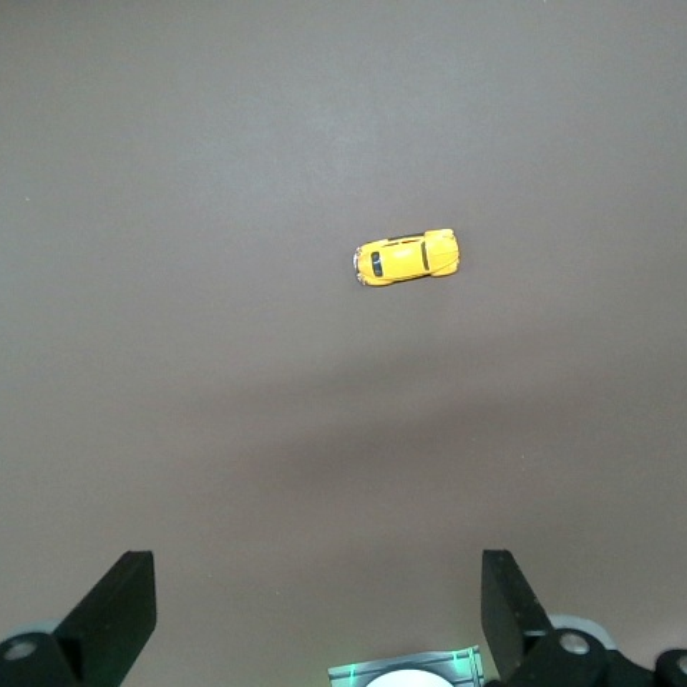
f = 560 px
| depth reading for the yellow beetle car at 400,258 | 57.3 centimeters |
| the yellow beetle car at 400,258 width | 4.5 centimeters |
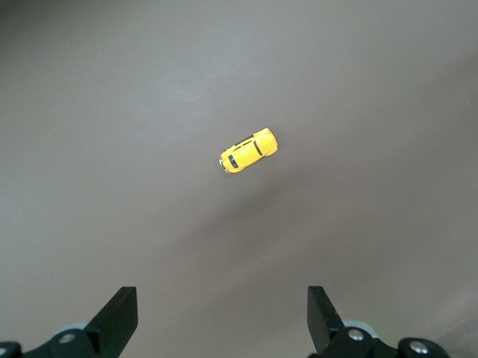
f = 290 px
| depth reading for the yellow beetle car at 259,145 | 52.2 centimeters |
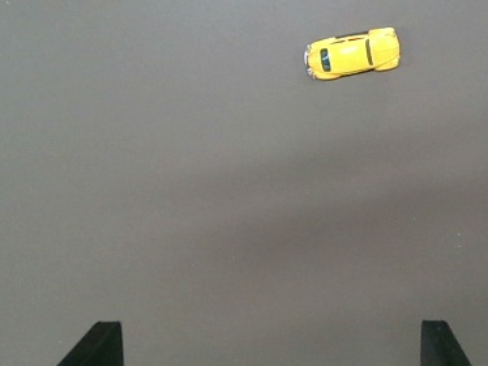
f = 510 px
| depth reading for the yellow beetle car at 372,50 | 57.6 centimeters |
